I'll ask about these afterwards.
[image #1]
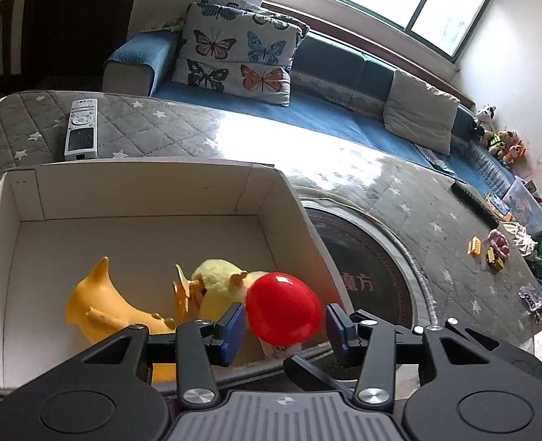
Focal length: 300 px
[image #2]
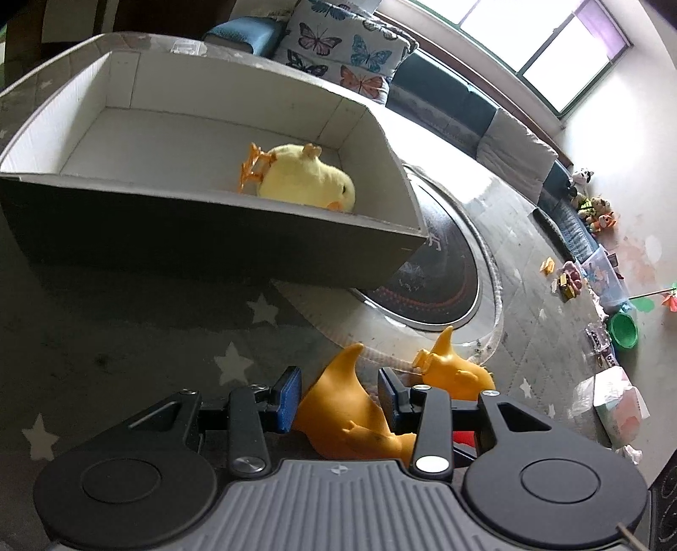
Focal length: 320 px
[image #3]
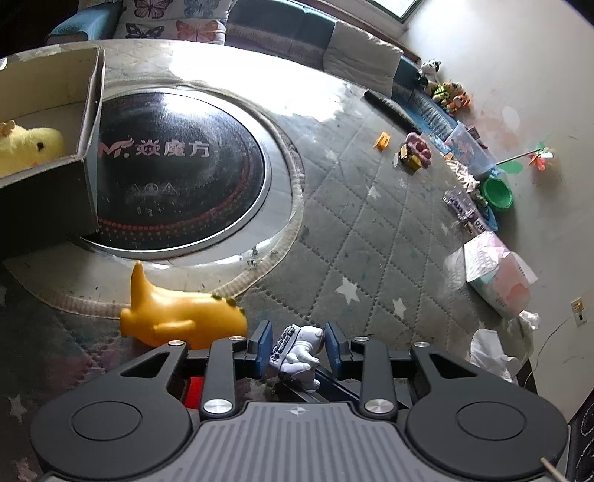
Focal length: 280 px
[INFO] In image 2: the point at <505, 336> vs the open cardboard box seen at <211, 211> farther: the point at <505, 336>
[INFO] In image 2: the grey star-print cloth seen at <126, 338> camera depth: 14.6 centimetres
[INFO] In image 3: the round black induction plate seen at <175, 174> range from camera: 21.3 centimetres
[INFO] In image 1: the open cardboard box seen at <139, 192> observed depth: 26.3 centimetres
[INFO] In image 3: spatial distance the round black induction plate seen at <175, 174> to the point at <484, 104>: 232.2 centimetres
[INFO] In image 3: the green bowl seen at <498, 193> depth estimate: 149.8 centimetres
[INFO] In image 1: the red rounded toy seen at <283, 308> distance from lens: 16.8 centimetres
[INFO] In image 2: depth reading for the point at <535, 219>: 61.6 centimetres
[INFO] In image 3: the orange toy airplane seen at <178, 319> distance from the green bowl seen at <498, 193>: 204.1 centimetres
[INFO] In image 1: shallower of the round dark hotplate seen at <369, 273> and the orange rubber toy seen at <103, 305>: the orange rubber toy
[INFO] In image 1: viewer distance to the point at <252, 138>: 47.5 centimetres
